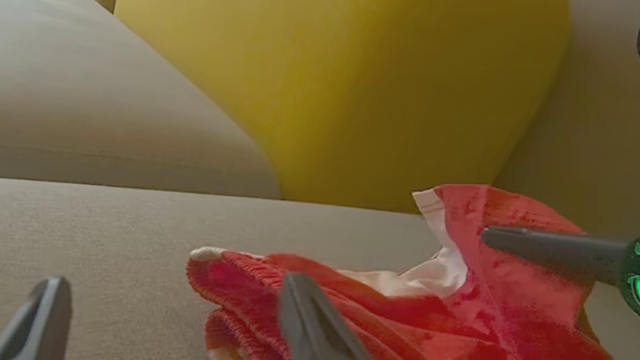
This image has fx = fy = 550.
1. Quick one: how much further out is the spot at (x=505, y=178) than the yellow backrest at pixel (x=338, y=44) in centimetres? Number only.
14.3
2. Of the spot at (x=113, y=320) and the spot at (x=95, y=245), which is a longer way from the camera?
spot at (x=95, y=245)
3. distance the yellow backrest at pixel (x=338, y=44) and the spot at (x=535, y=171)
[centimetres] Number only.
33.2
